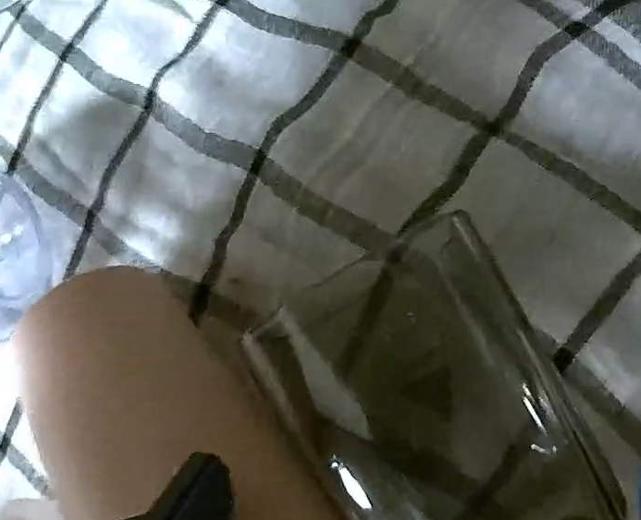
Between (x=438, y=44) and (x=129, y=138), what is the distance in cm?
12.0

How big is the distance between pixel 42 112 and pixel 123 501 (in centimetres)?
17.9

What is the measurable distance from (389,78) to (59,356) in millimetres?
134

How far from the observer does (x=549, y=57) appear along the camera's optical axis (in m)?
0.167

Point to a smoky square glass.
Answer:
(434, 435)

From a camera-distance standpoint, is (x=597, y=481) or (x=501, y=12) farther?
(x=501, y=12)

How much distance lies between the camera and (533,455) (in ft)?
0.375

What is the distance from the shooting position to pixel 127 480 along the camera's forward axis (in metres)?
0.124

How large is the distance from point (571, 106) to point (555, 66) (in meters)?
0.015

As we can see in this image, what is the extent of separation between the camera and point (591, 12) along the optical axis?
0.163 metres

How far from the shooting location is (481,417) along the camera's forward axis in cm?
11.8

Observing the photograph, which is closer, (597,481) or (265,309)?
(597,481)

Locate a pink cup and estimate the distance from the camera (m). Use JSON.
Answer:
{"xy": [166, 435], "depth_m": 0.131}

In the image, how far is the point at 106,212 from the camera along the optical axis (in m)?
0.210

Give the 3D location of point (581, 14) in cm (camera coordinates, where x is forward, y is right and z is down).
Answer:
(16.4, 8.3, -8.5)

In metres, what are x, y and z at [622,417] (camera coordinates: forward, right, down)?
(0.150, 0.090, 0.048)

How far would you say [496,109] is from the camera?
17.2 cm

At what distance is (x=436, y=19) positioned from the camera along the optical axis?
18.1cm

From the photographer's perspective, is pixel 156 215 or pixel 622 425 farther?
pixel 156 215
